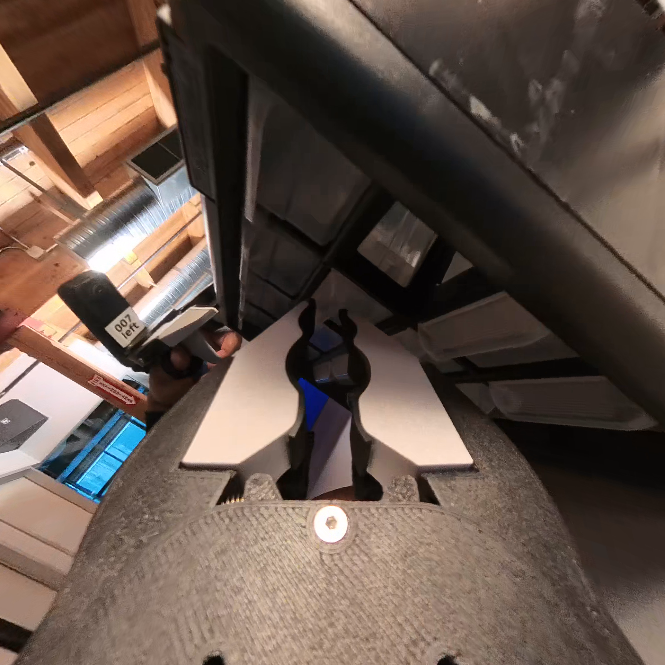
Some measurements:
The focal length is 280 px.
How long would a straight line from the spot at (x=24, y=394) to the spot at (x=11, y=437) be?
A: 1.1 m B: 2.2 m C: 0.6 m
C
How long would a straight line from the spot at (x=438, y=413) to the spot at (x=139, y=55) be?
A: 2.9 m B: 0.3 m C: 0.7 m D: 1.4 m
A
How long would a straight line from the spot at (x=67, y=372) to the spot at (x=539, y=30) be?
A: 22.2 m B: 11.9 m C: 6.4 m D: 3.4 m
D
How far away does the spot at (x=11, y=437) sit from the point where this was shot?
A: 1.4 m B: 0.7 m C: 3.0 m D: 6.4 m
C
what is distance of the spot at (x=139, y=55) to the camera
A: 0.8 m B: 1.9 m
B
